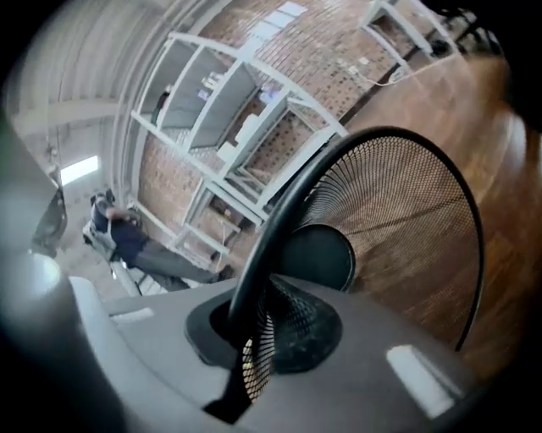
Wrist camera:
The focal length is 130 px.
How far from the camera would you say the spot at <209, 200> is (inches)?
53.5 in
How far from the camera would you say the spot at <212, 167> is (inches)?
60.3 in
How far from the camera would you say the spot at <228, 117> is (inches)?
44.0 in
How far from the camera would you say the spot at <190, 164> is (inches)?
60.4 in
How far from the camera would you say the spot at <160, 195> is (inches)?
73.5 in
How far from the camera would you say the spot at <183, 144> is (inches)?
55.6 in
